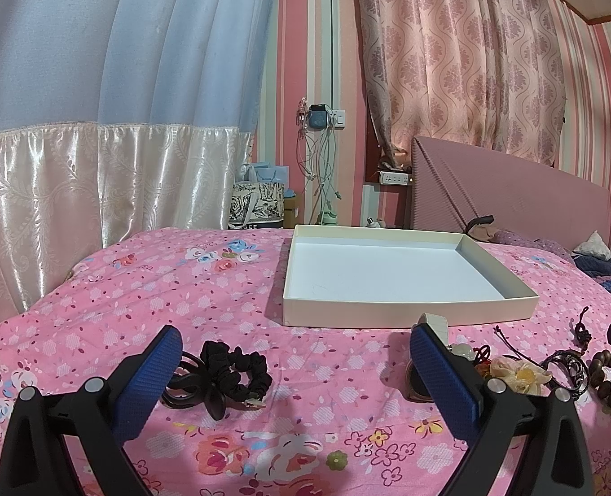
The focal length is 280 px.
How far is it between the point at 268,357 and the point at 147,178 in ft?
1.79

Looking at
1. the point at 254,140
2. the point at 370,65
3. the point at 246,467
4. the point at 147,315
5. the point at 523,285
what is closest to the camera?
the point at 246,467

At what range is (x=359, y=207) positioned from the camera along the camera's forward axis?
1392 millimetres

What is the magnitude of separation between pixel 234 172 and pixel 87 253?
51.7cm

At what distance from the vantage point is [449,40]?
979mm

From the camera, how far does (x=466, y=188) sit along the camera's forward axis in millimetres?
1216

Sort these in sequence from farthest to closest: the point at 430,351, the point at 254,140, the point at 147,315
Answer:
1. the point at 254,140
2. the point at 147,315
3. the point at 430,351

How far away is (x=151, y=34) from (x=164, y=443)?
2.105ft

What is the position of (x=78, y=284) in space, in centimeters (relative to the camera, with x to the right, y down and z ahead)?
(-32.5, 5.1, 29.6)

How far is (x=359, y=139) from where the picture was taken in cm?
127.6

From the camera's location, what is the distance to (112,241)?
0.48 m

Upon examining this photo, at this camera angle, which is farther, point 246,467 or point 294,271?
point 294,271

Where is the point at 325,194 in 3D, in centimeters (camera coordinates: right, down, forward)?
(10.0, -26.6, 137.0)

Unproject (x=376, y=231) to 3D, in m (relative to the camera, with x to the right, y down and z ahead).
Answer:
(0.127, -0.030, 0.486)

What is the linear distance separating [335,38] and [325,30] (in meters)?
0.07

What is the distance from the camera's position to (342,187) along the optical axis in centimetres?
136.1

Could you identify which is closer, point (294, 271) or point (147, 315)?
point (147, 315)

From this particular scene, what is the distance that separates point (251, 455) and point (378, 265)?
1.094 feet

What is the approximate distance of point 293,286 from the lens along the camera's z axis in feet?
1.16

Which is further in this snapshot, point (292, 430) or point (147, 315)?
point (147, 315)

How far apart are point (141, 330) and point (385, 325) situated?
251 mm

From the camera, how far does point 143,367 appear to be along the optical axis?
71 mm

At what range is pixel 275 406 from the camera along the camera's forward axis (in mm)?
180
